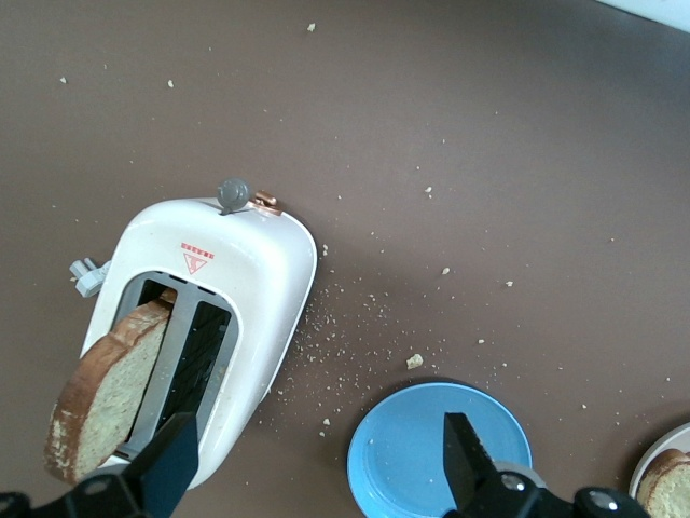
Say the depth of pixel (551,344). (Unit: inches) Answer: 17.6 inches
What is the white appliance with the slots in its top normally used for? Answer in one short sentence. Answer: It is used to toast bread.
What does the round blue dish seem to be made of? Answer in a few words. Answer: Smooth plastic
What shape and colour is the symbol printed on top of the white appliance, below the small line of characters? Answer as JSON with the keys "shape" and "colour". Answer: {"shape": "triangle", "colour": "red"}
